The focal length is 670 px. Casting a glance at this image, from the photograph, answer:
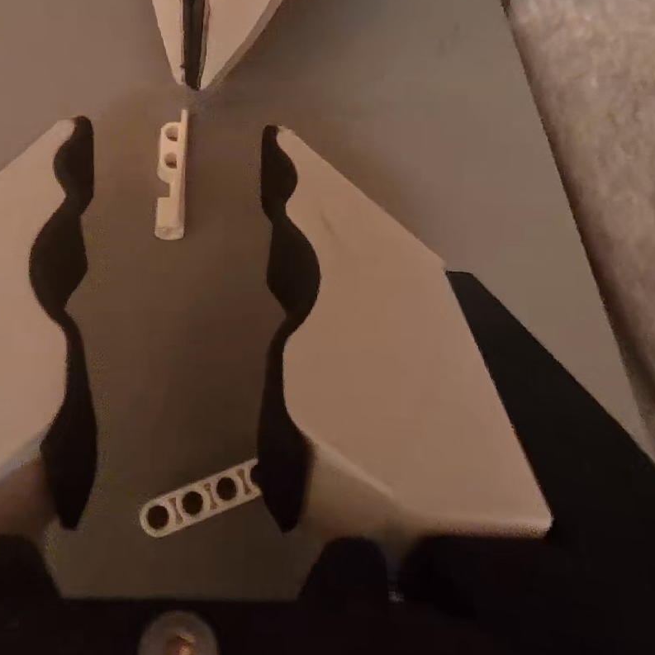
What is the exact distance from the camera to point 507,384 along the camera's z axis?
0.086 metres

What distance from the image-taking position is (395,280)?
97mm

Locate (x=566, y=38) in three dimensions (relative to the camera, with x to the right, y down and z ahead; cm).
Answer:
(7.5, -9.5, 22.3)

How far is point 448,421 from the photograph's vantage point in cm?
8.0

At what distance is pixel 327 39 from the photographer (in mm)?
198

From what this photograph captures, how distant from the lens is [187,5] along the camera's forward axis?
14.0 centimetres

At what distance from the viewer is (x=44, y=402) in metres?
0.072

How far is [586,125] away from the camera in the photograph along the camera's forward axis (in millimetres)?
213

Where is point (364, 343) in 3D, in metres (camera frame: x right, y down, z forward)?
(0.004, 0.001, 0.087)

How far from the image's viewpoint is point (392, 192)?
0.630 ft

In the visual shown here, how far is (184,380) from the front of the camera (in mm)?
162
